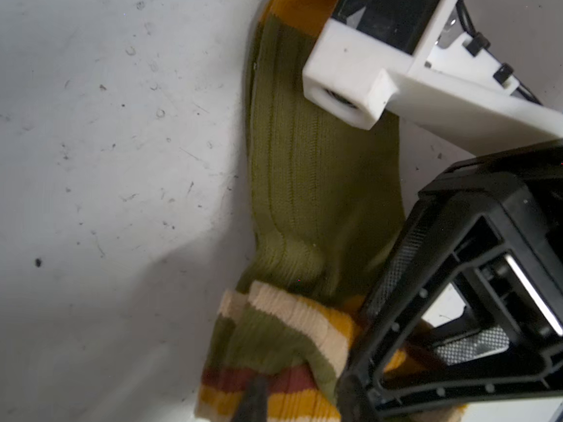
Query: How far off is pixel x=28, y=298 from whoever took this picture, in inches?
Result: 5.1 in
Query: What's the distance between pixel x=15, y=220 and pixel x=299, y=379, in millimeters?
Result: 120 mm
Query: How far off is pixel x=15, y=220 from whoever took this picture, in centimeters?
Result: 13.2 cm
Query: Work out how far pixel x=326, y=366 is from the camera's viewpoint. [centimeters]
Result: 11.4 cm
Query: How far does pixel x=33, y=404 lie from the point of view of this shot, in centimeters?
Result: 12.8 cm
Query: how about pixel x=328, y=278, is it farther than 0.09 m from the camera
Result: yes
